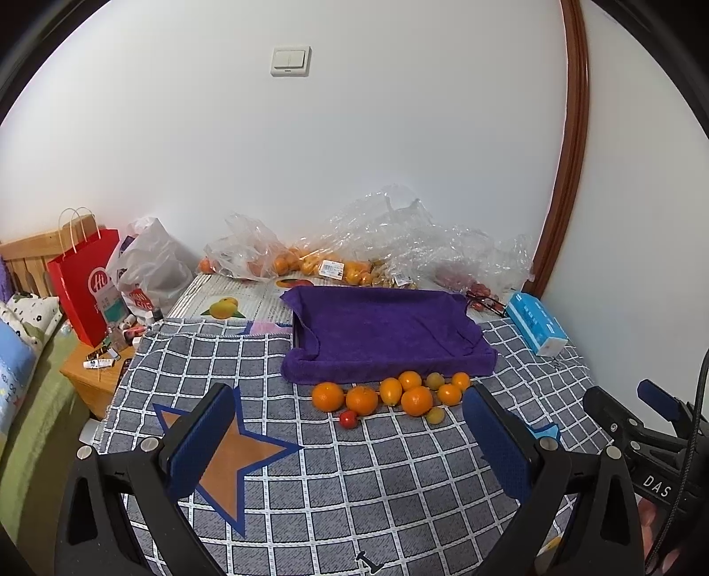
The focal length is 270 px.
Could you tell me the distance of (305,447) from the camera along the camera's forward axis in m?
0.28

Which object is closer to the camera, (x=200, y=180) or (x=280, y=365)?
(x=280, y=365)

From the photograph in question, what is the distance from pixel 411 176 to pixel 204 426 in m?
0.66

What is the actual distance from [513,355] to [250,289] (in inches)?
21.77

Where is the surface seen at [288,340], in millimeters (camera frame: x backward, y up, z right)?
(-433, -52, -100)

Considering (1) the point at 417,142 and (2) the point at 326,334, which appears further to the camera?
(1) the point at 417,142

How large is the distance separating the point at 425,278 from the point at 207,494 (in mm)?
572

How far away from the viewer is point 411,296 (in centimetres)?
56.0

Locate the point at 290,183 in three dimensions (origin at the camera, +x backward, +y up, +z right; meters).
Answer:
(-0.589, 0.297, -0.143)

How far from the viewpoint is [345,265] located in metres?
0.61

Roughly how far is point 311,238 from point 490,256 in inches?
18.85

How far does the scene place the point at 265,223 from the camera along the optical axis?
2.096 feet

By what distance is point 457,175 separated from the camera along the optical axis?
593 millimetres

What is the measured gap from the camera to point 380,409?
1.136 feet

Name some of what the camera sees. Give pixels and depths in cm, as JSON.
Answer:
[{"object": "loose fruits", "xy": [390, 395], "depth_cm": 34.5}, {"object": "purple-towelled tray", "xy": [381, 328], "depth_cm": 49.1}, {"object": "checked cloth", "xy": [310, 488], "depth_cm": 24.2}]

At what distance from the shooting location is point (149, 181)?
0.53 metres

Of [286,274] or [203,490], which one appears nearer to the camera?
[203,490]

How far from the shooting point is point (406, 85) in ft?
1.52
